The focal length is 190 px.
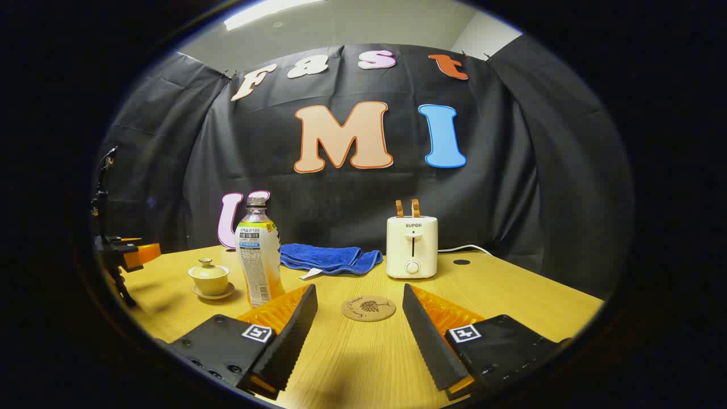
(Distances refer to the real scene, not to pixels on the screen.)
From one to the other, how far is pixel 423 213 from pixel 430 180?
0.17m

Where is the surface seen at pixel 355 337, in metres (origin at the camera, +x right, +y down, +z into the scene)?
(-0.013, 0.225, 0.215)

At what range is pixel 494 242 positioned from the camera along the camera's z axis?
2.411 ft

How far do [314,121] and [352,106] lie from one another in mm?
199

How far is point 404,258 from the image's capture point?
1.507 ft

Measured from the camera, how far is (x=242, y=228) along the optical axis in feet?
0.69

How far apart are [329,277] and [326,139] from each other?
62.6 centimetres

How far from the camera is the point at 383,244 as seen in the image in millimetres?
789

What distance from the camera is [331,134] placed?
2.398ft

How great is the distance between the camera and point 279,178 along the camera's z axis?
81.9cm

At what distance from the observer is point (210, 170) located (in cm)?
81.9

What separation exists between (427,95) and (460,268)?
2.941 ft

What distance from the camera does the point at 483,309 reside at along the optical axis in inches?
10.01

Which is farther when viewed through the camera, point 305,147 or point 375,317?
point 305,147

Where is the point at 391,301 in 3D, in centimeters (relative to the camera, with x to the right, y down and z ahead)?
(5.7, 21.8, 33.1)

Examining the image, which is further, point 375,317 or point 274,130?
point 274,130

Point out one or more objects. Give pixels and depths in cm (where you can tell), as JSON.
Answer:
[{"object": "coaster", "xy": [368, 308], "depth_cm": 30.5}, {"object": "teacup", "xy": [210, 280]}, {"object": "bench", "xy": [511, 295]}, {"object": "water bottle", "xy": [258, 255]}]

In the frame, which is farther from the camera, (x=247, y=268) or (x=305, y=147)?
(x=305, y=147)
